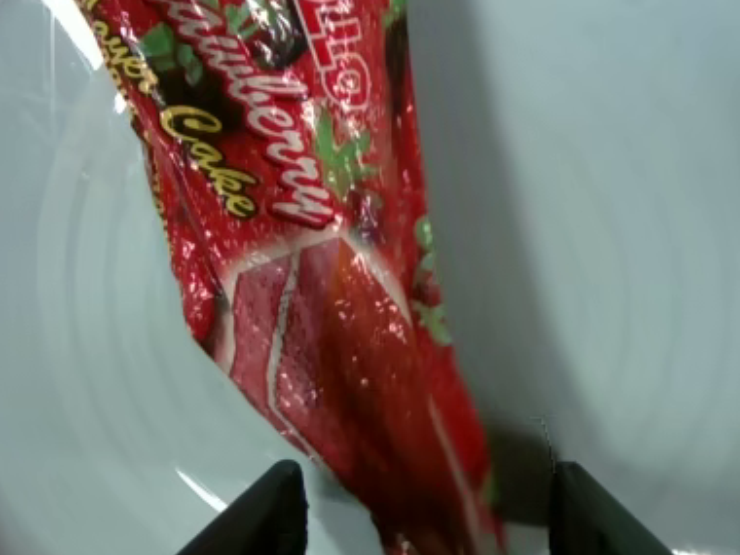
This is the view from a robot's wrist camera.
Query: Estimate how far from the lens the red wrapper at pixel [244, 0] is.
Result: 73mm
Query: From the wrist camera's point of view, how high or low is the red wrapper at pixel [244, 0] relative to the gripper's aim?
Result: 68mm up
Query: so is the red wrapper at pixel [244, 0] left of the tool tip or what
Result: Yes
